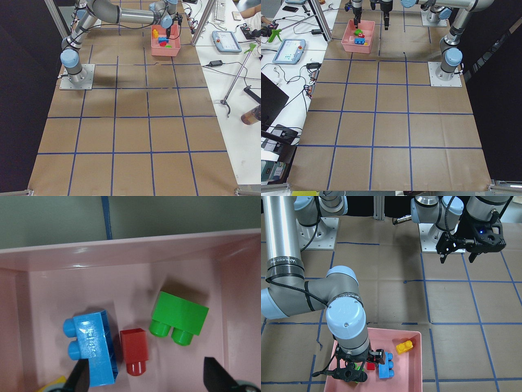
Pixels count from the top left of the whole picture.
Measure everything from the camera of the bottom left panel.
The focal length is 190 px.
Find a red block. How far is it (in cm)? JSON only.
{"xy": [134, 350], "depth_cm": 24.3}
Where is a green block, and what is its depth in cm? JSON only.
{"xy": [179, 317], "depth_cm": 23.8}
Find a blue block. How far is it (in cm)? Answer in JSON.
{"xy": [94, 349], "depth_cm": 24.5}
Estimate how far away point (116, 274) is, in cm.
27.4
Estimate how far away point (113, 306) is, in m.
0.277
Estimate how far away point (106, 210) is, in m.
0.276
